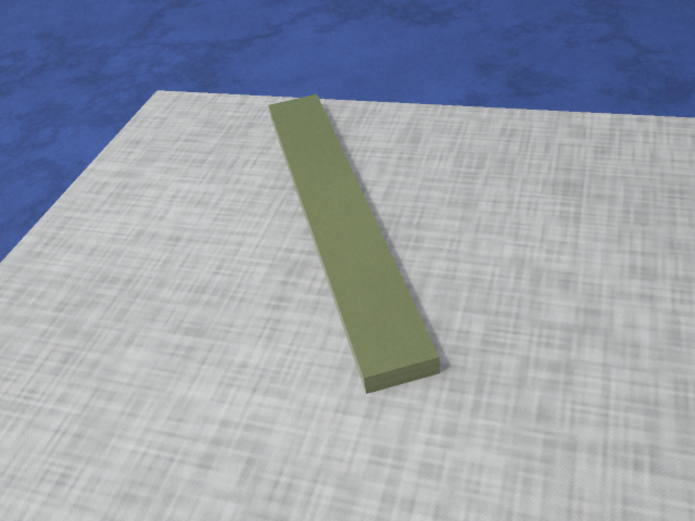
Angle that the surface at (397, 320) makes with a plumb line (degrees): 90
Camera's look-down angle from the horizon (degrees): 42
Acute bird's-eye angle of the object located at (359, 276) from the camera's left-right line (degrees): 76
